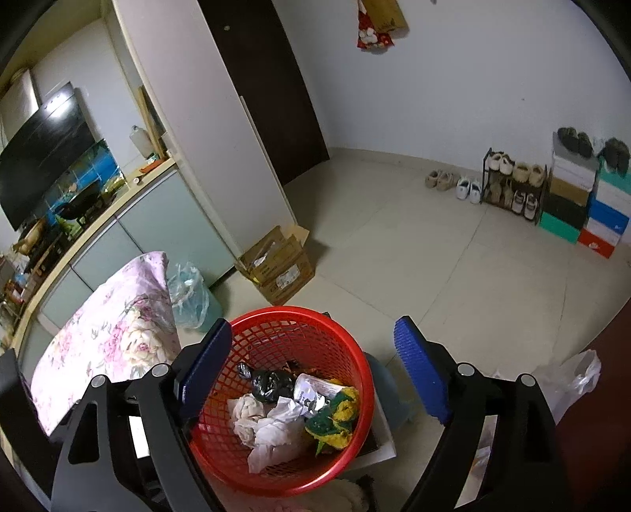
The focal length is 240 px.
the point at <345, 303> range from camera = 105.1 centimeters
line length the point at <391, 188> to the point at <487, 111> = 87.9 centimeters
the point at <238, 89>/the point at <234, 184> closer to camera = the point at <234, 184>
distant one of the point at <487, 111>, the point at <391, 188> = the point at <391, 188>
sensor-to-point at <269, 236> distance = 114.3 centimeters
